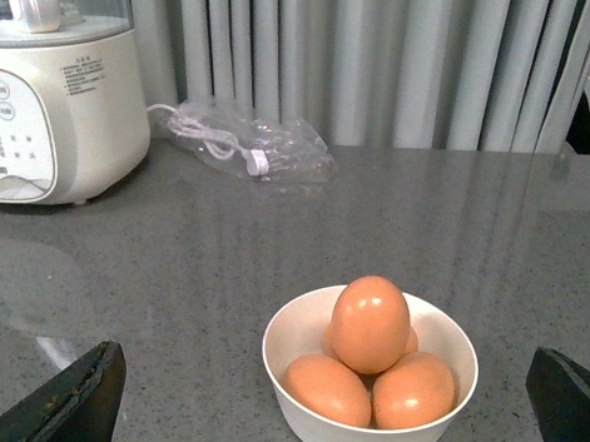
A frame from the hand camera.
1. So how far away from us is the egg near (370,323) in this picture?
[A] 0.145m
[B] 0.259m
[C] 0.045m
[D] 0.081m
[B] 0.259m
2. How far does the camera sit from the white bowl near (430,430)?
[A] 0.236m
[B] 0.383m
[A] 0.236m
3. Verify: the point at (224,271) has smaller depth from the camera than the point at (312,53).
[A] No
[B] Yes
[B] Yes
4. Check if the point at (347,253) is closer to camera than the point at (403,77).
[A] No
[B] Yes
[B] Yes
